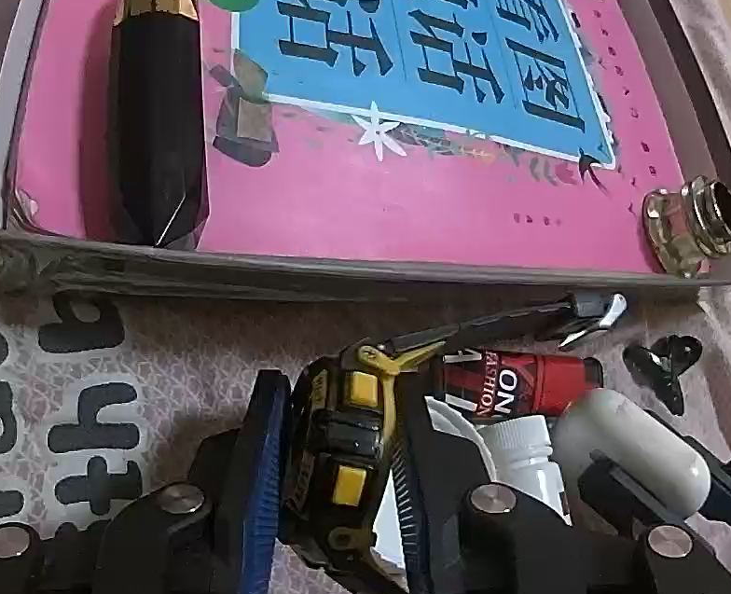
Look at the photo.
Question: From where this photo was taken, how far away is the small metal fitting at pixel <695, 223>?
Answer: It's roughly 21 cm from the lens.

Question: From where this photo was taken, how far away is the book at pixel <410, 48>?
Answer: It's roughly 19 cm from the lens.

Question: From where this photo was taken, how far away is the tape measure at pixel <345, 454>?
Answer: It's roughly 10 cm from the lens.

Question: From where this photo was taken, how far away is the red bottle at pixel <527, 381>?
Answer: It's roughly 19 cm from the lens.

